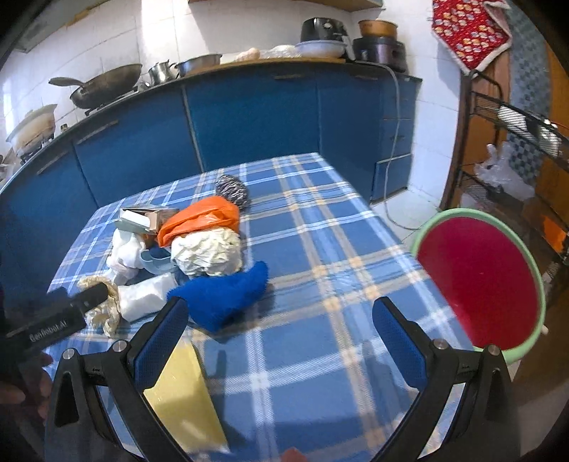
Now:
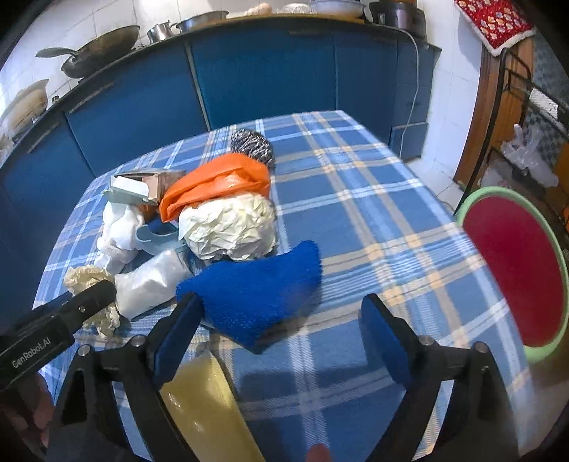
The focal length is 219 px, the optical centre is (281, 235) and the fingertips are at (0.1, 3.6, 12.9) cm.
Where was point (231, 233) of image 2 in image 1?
[207, 255]
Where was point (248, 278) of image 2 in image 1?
[216, 285]
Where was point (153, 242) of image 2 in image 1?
[154, 263]
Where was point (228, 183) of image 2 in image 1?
[206, 220]
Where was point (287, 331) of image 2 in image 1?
[245, 327]
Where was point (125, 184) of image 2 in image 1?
[132, 217]
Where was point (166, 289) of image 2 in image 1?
[162, 301]
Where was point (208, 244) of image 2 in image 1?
[191, 263]
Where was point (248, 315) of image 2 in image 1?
[215, 315]
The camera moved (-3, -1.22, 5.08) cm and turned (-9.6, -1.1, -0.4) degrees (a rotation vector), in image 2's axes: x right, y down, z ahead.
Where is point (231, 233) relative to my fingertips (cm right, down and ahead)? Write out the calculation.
Same point in image 1: (207, 255)
Lens distortion: too large to triangulate
Depth by eye ≈ 12.8 cm
Right of the camera = (x - centre x) · depth / focal length = (231 - 281) · 12.8 / 219 = -2.9 cm
Down from the camera = (y - centre y) · depth / focal length = (233 - 235) · 12.8 / 219 = -0.1 cm
From the fingertips = (right, down, depth) - fingertips = (-2.9, -0.1, 12.8) - (0.1, 3.6, 12.9) = (-3.0, -3.7, -0.1) cm
Between the fingers? no
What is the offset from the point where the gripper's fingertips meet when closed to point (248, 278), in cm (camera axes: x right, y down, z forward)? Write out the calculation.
Same point in image 1: (216, 285)
Lens distortion: too large to triangulate
Depth by eye ≈ 11.7 cm
Right of the camera = (x - centre x) · depth / focal length = (248 - 281) · 11.7 / 219 = -1.8 cm
Down from the camera = (y - centre y) · depth / focal length = (278 - 235) · 11.7 / 219 = 2.3 cm
From the fingertips = (right, down, depth) - fingertips = (-1.8, 2.3, 11.7) - (0.1, 3.6, 12.9) = (-1.9, -1.3, -1.2) cm
Between the fingers? maybe
